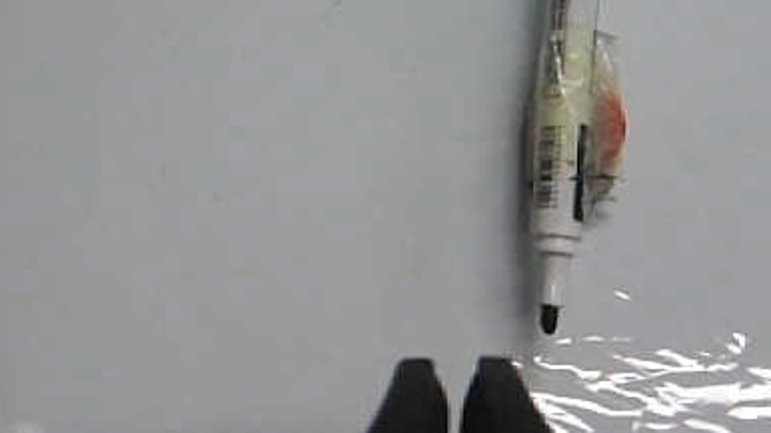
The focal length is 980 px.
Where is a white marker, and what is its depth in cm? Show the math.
Position in the image: (562, 98)
Edges: (534, 99), (591, 103)
Span in the image = sqrt((591 - 534)**2 + (103 - 99)**2) = 57 px
Physical span ~ 1.6 cm
Distance = focal length * physical span / span in the image = 980 * 1.6 / 57 = 27.5 cm
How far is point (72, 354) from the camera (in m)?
0.279
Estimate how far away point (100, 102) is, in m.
0.299
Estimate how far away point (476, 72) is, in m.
0.303
